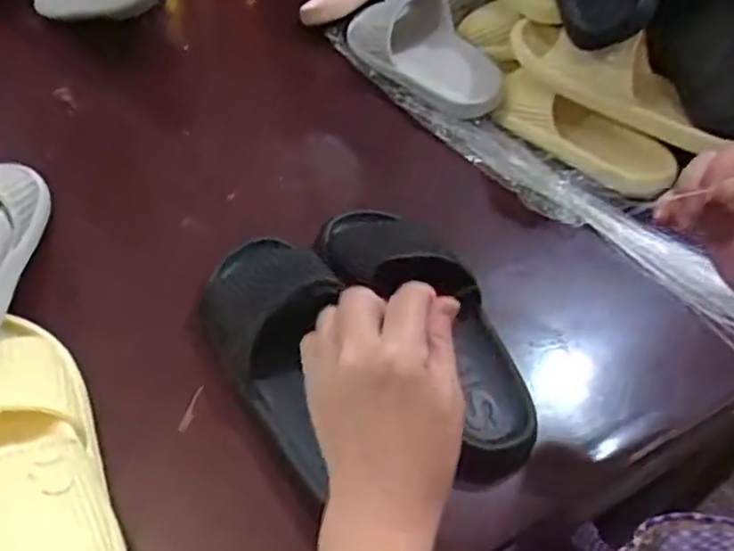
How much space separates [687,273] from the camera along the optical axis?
0.617 metres

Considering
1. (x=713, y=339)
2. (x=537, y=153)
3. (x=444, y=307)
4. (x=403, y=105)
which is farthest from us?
(x=403, y=105)

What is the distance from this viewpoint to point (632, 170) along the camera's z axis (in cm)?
69.5

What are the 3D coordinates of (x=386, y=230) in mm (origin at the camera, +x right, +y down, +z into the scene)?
(18, -41, 608)

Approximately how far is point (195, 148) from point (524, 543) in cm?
58.8

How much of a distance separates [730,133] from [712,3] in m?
0.134

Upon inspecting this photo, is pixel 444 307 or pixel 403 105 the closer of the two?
pixel 444 307

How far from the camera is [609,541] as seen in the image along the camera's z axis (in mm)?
652

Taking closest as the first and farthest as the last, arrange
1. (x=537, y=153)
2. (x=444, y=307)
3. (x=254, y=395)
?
(x=444, y=307) < (x=254, y=395) < (x=537, y=153)

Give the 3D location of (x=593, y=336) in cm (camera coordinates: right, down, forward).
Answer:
(20.8, 5.6, 60.9)

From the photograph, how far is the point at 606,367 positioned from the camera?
60.8 centimetres

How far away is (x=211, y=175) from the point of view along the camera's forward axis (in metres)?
0.819

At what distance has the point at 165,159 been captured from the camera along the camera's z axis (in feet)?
2.693

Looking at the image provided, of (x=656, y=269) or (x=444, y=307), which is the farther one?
(x=656, y=269)

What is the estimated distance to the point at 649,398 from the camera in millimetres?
598

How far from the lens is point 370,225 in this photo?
612 millimetres

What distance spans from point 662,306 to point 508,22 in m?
0.437

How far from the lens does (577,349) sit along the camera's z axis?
1.997 ft

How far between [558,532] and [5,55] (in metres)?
0.852

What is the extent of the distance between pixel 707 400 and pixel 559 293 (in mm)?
155

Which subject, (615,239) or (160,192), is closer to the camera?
(615,239)

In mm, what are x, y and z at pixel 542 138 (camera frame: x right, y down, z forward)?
(193, -150, 728)

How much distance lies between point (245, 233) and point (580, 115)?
0.432 metres
